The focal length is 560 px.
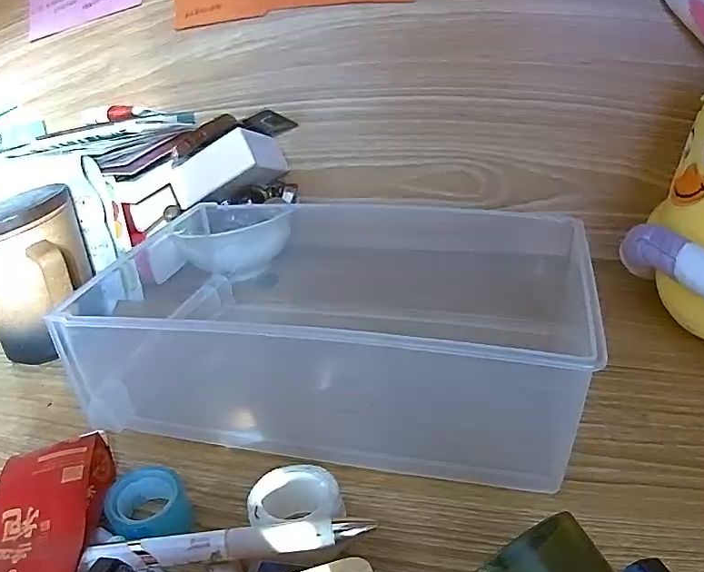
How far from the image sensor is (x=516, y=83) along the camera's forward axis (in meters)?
0.401

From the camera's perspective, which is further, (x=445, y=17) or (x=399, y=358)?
(x=445, y=17)

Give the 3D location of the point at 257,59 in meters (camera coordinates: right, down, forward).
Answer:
(-0.079, -0.195, 0.447)

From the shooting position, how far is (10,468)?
8.97 inches

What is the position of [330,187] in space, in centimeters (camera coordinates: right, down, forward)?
(-1.9, -8.5, 47.9)

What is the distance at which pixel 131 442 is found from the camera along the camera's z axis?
28.0cm

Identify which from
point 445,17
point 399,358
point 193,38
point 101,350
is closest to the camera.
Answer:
point 399,358

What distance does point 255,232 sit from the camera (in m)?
0.387

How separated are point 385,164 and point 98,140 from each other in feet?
0.751

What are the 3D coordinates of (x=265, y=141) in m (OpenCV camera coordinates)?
(-0.070, -0.120, 0.449)

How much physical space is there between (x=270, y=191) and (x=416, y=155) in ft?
0.396

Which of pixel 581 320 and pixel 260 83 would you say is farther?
pixel 260 83

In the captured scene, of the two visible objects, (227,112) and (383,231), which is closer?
(383,231)

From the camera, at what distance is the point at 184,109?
19.04 inches

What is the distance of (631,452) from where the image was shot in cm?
23.9

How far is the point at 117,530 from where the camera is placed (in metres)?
0.206

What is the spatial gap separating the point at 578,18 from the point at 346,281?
0.865 ft

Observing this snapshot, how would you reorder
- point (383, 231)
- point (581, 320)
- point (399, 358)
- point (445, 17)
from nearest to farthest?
point (399, 358), point (581, 320), point (383, 231), point (445, 17)

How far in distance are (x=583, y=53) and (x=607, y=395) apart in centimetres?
25.9

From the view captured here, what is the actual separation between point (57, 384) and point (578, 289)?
1.076ft

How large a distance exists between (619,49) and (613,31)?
1.5 cm

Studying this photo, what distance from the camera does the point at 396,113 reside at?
0.438m

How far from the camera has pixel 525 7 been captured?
1.224 feet
